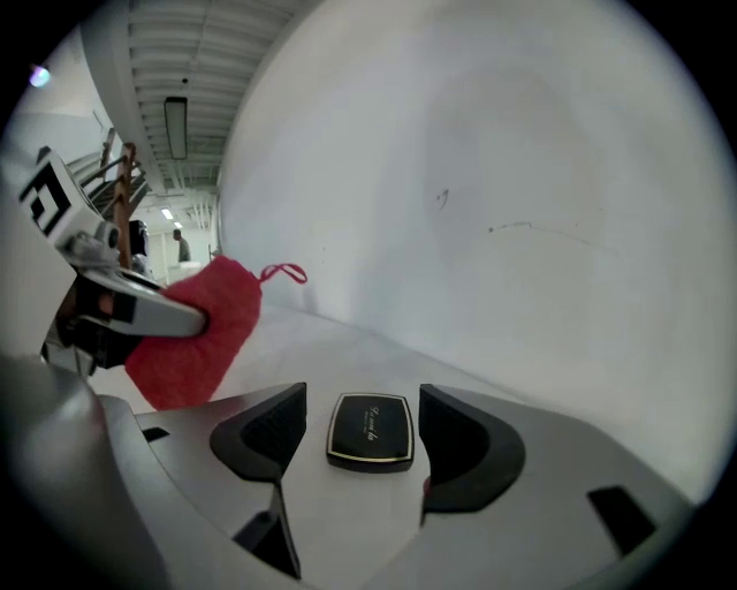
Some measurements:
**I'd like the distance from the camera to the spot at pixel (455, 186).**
16.8 cm

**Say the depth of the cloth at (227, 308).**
12.4 cm

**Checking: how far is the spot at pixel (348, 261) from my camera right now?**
31.1 cm

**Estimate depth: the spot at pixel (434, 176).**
18.0 cm

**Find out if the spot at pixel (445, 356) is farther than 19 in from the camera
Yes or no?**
no

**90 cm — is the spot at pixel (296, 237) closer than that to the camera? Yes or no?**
yes

